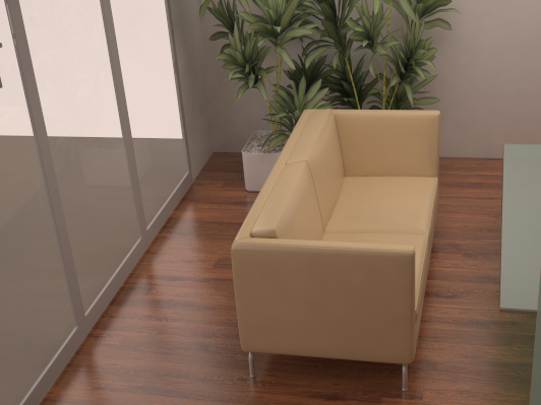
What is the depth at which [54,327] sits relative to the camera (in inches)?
184

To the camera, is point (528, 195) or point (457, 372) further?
point (528, 195)

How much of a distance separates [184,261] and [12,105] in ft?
6.15

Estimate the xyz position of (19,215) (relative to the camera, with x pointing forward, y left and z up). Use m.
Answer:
(4.29, 1.21, -0.06)

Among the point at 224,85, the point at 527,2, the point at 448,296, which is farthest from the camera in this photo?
the point at 224,85

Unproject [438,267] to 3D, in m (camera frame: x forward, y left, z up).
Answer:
(5.45, -1.02, -0.40)

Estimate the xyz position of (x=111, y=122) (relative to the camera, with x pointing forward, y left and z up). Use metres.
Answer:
(5.30, 0.94, 0.47)

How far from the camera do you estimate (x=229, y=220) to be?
6207mm

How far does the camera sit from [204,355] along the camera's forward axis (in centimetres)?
481

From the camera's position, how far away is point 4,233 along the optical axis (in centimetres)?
415

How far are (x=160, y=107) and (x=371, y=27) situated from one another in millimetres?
1504

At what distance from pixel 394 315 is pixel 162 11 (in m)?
2.89

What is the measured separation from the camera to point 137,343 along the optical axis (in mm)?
4957

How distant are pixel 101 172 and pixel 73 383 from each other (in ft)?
4.08

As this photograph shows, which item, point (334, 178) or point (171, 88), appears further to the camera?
point (171, 88)

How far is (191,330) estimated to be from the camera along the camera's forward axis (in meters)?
5.03

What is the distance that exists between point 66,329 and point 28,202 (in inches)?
32.2

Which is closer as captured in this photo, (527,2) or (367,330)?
(367,330)

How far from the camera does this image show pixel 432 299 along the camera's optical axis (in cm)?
514

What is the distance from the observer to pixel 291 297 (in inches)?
170

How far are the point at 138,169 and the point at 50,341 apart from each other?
1.50 metres

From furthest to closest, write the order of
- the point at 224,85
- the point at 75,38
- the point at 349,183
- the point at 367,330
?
the point at 224,85
the point at 349,183
the point at 75,38
the point at 367,330

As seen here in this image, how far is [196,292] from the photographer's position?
5392mm
